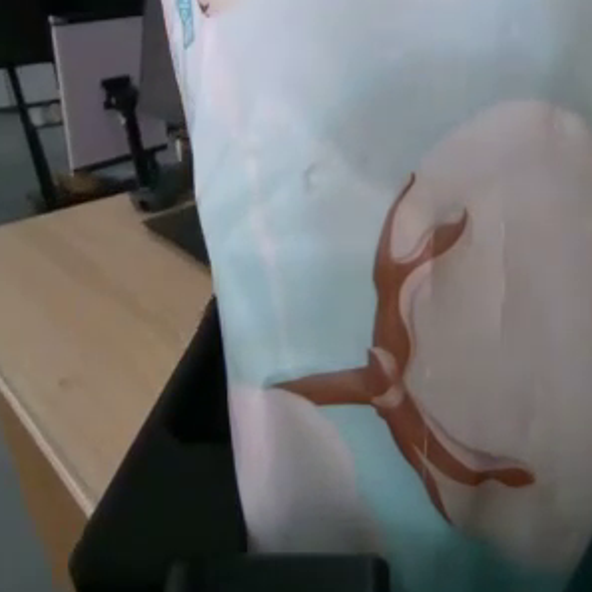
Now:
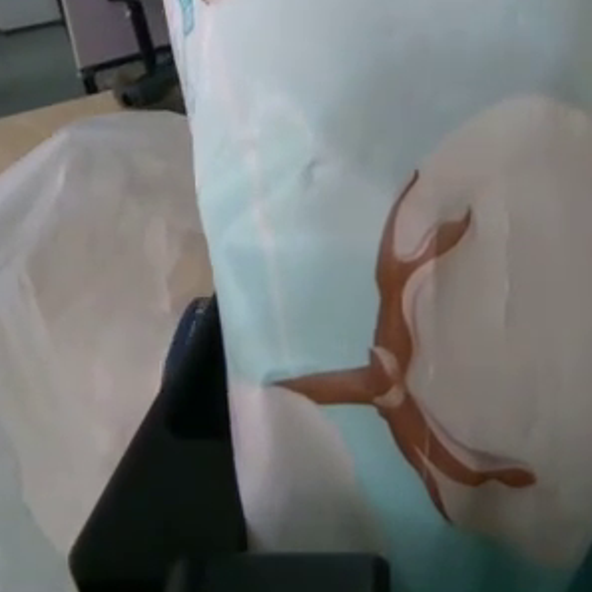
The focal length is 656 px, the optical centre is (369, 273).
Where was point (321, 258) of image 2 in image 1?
moved
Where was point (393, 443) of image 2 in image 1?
moved
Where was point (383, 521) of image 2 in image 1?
moved
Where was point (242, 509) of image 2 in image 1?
on the gripper
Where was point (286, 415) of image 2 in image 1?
moved
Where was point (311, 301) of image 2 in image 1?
moved
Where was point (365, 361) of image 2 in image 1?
moved
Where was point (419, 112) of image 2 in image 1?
moved
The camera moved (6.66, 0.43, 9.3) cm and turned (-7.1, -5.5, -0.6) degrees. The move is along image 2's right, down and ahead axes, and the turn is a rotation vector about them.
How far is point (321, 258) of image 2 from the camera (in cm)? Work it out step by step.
Same point in image 1: it moved, so can't triangulate
Estimated depth ≈ 7.0 cm
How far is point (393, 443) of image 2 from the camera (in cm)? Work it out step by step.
Same point in image 1: it moved, so can't triangulate
Estimated depth ≈ 6.9 cm
